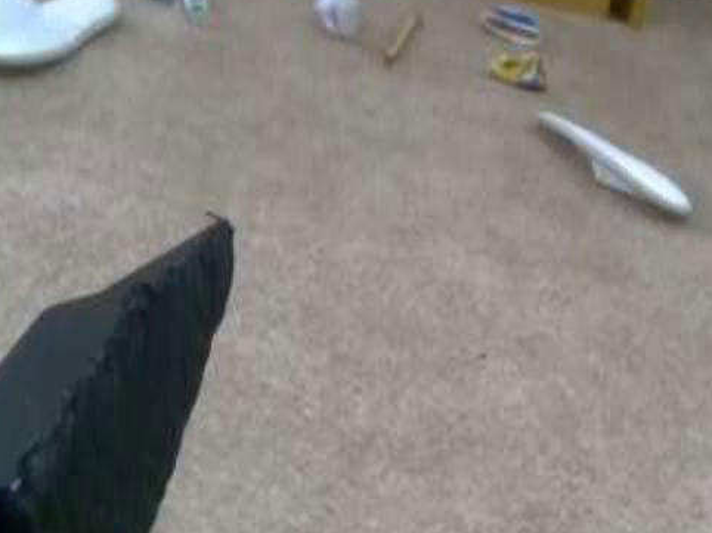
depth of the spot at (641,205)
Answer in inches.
35.1
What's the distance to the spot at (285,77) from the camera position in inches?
40.4
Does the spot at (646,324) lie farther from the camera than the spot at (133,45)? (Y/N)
N
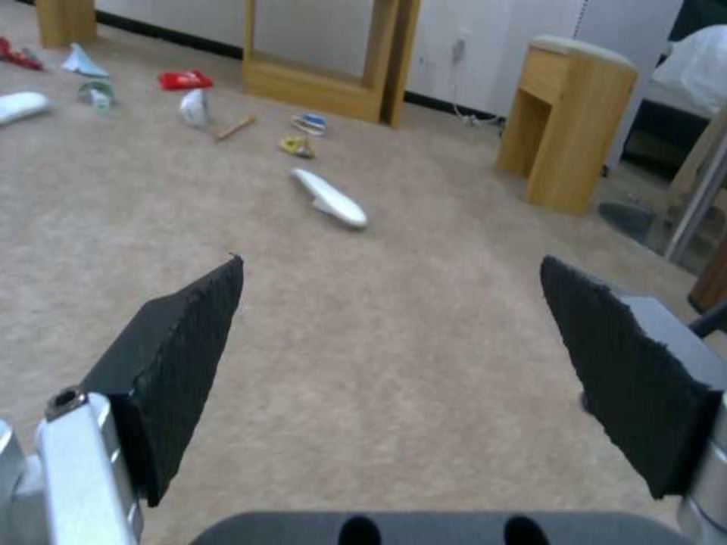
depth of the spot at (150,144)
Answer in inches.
35.7
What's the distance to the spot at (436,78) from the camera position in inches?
88.0
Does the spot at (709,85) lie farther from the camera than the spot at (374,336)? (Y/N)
Y
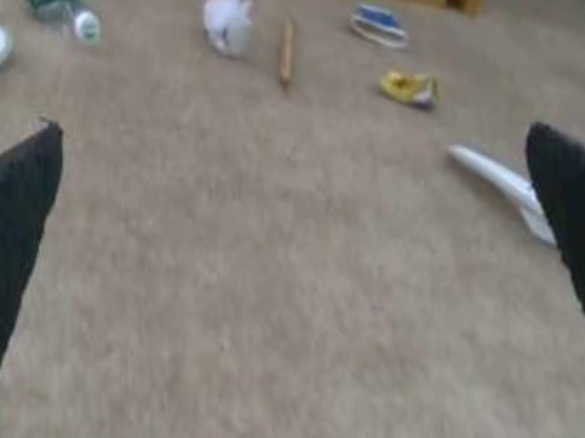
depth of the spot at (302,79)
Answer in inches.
36.6
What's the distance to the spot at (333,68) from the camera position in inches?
39.3
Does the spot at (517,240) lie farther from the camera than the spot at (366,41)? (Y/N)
N
